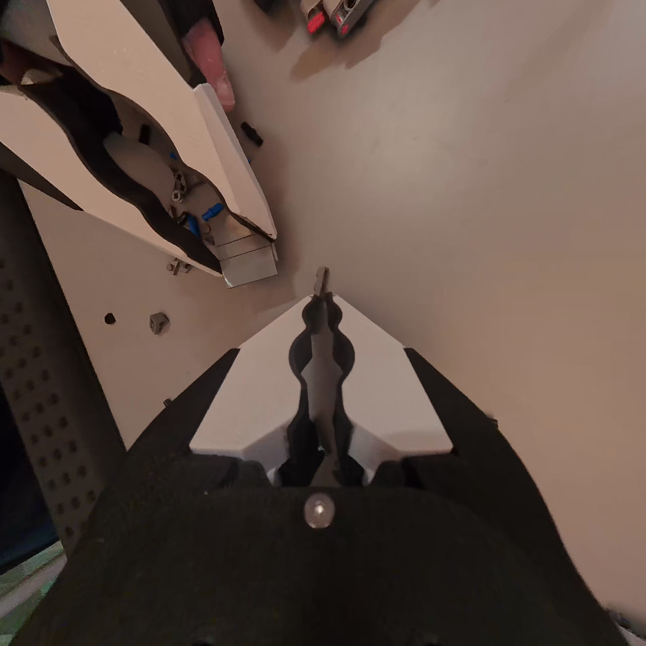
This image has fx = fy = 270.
> What is the depth value of the thin grey beam located at (321, 278) in cm? A rough figure will do. Return JSON.
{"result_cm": 16}
> What is the depth value of point (113, 297) in cm? A rough figure will do. Return JSON.
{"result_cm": 22}
> What is the depth value of point (491, 447) in cm? A rough figure will do. Return JSON.
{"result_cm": 6}
> What is the depth value of point (574, 530) in cm? A rough figure will do. Return JSON.
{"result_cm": 13}
> What is the depth value of point (569, 125) in cm? A rough figure will do. Return JSON.
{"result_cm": 12}
